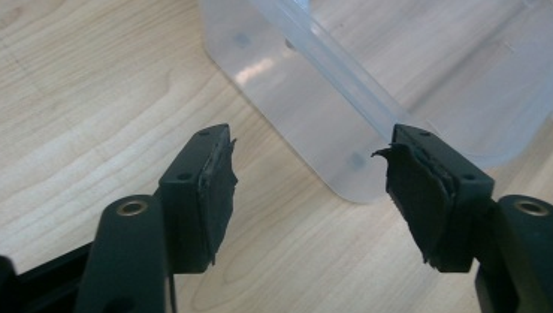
**Question:** What depth would a depth sensor at the camera report for the spot at pixel x=32, y=108? (in centimetres)
**Answer:** 20.3cm

**Question:** please estimate depth for the spot at pixel x=546, y=261
(in centimetres)
**Answer:** 5.5cm

**Question:** Given the spot at pixel x=274, y=261 and the spot at pixel x=372, y=65, return the one farther from the camera.
**Answer:** the spot at pixel x=372, y=65

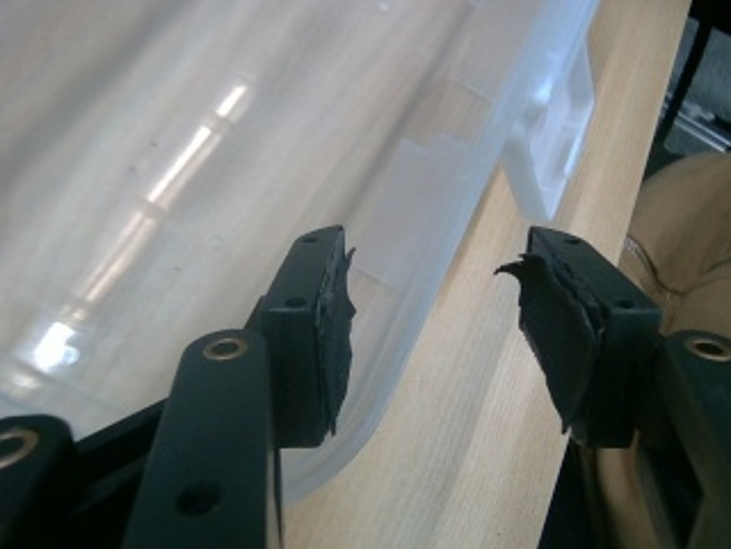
**Question:** What depth would a depth sensor at the camera report for the spot at pixel x=220, y=390? (in centimetres)
**Answer:** 6.6cm

**Question:** please estimate depth for the spot at pixel x=211, y=394
(in centimetres)
**Answer:** 6.6cm

**Question:** Given the spot at pixel x=405, y=348 and the spot at pixel x=663, y=234, return the one farther from the camera.
**Answer:** the spot at pixel x=663, y=234

